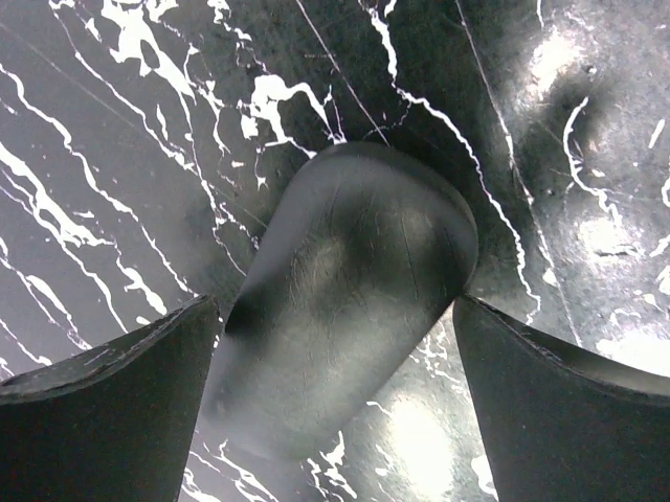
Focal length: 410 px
Q1. Do you think the spot at pixel (581, 305) or the spot at pixel (109, 245) is closer to the camera?
A1. The spot at pixel (581, 305).

Q2. is the spot at pixel (545, 452) behind the spot at pixel (561, 87) depth-wise
A2. No.

Q3. please estimate depth for the spot at pixel (498, 20)
A3. About 4.2 inches.

Q4. distance from camera to the spot at pixel (18, 161)?
A4. About 7.2 inches.

Q5. Say the depth of the spot at pixel (119, 31).
A5. About 5.5 inches.

